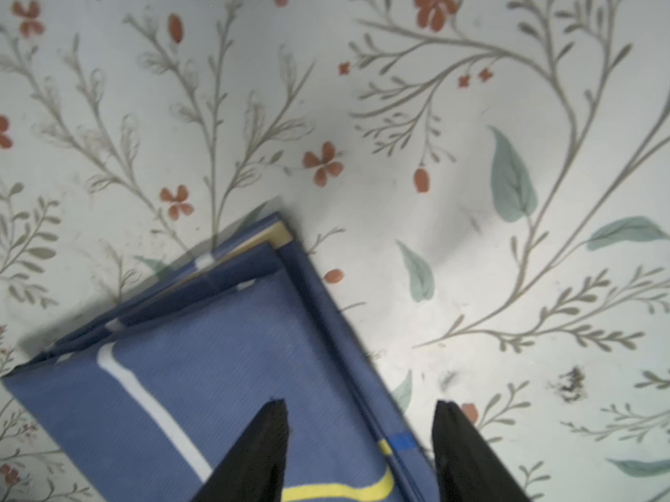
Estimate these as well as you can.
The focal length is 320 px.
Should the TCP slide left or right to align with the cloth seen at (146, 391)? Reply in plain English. Easy: left.
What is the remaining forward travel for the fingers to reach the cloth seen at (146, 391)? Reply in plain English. About 0.037m, forward only.
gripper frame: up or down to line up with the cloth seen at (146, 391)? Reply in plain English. You'd move down.
